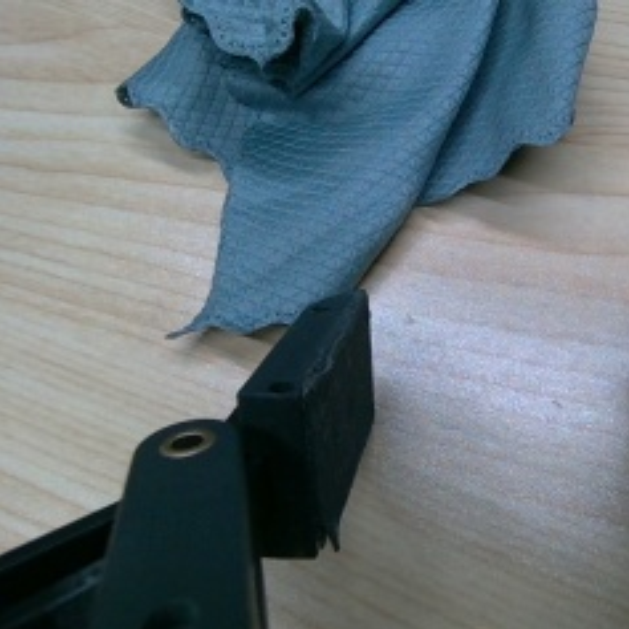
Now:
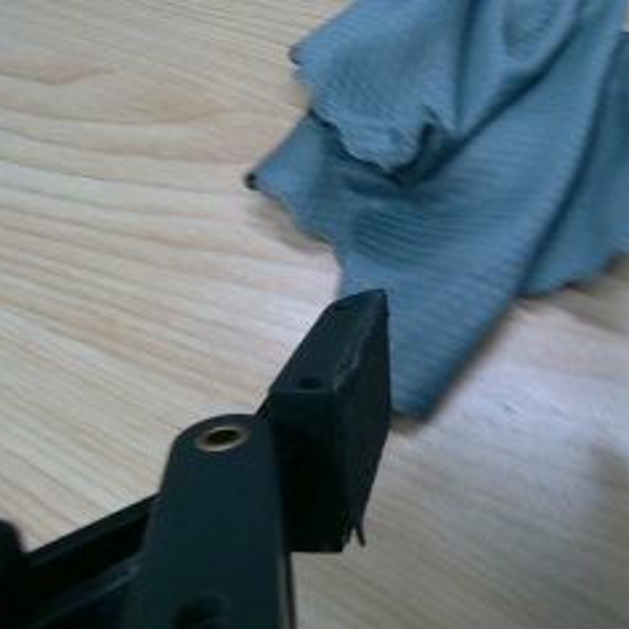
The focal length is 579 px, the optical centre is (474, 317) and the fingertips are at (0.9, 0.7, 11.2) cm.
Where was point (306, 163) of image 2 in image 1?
[185, 73]
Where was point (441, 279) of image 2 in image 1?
[336, 188]
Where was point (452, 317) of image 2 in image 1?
[347, 225]
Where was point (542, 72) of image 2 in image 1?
out of view
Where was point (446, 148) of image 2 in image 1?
[337, 50]
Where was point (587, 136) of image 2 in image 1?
[488, 30]
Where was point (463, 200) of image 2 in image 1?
[359, 106]
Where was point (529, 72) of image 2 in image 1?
out of view
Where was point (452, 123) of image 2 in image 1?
[341, 20]
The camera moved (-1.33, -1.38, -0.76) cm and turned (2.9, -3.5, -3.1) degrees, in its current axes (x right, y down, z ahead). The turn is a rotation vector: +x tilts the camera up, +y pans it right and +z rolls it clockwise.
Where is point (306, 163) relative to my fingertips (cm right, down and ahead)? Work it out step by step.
In image 1: (185, 73)
Lens distortion: small
Without the rotation = (185, 73) rotated by (-2.9, 3.5, 3.1) degrees = (245, 99)
Shift in y = 99 - 163 = -64 px
Pixels from centre = 99 - 317 = -218 px
Depth = (focal length · move down - pixels from centre · move ahead) / shift = (579 · (-1.38) - (-218) · (-0.76)) / (-64) = (-799.02 - 165.68) / (-64) = -964.7 / (-64) = 15.1 cm
Right of the camera = (x - centre x) · depth / focal length = (306 - 474) · 15.1 / 579 = -4.4 cm
Down from the camera = (y - centre y) · depth / focal length = (163 - 317) · 15.1 / 579 = -4.0 cm
From the fingertips = (right, down, depth) - fingertips = (-4.4, -4.0, 15.1) - (0.9, 0.7, 11.2) = (-5.3, -4.7, 3.9) cm
Between the fingers? no
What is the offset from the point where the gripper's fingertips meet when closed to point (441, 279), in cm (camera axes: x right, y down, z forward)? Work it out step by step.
In image 1: (336, 188)
Lens distortion: small
Without the rotation = (336, 188) rotated by (-2.9, 3.5, 3.1) degrees = (380, 214)
Shift in y = 214 - 279 = -65 px
Pixels from centre = 214 - 317 = -103 px
Depth = (focal length · move down - pixels from centre · move ahead) / shift = (579 · (-1.38) - (-103) · (-0.76)) / (-65) = (-799.02 - 78.28) / (-65) = -877.3 / (-65) = 13.5 cm
Right of the camera = (x - centre x) · depth / focal length = (441 - 474) · 13.5 / 579 = -0.8 cm
Down from the camera = (y - centre y) · depth / focal length = (279 - 317) · 13.5 / 579 = -0.9 cm
From the fingertips = (right, down, depth) - fingertips = (-0.8, -0.9, 13.5) - (0.9, 0.7, 11.2) = (-1.7, -1.6, 2.3) cm
Between the fingers? no
